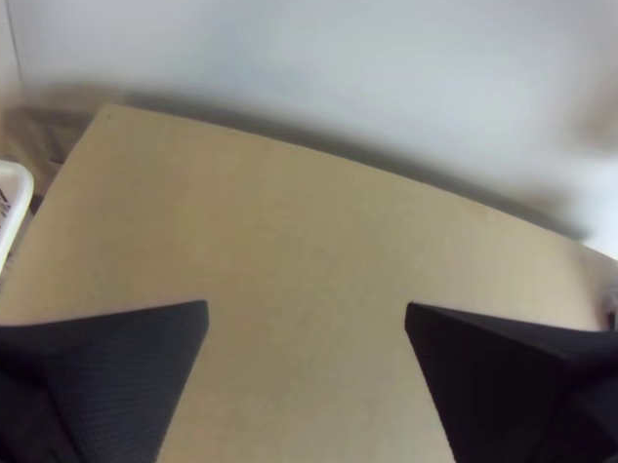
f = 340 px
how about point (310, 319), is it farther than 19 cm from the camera Yes.
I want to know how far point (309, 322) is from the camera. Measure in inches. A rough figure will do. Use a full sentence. Seen from the camera, point (309, 322) lies at a depth of 14 in.
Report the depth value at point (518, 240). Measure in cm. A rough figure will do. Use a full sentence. In camera coordinates, point (518, 240) has a depth of 49 cm.
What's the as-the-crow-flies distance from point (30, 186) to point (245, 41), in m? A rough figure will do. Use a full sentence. Measured in 3D, the distance from point (30, 186) to point (245, 41) is 0.36 m.
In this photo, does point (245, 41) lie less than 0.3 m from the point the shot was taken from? No.
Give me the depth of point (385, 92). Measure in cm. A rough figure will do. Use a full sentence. Seen from the camera, point (385, 92) lies at a depth of 49 cm.
